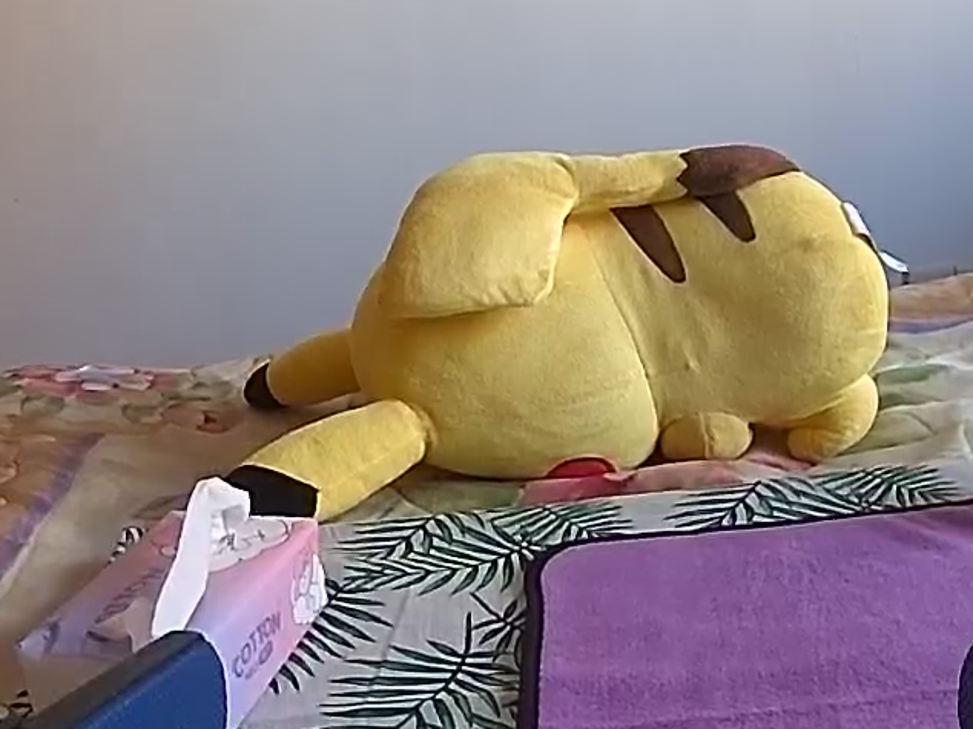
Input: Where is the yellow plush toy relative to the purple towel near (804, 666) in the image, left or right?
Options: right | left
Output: left
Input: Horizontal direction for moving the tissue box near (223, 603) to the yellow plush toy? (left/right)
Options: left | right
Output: right
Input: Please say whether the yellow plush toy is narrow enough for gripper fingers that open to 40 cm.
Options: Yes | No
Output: Yes
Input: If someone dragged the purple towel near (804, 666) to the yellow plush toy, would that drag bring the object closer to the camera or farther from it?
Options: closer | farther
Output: farther
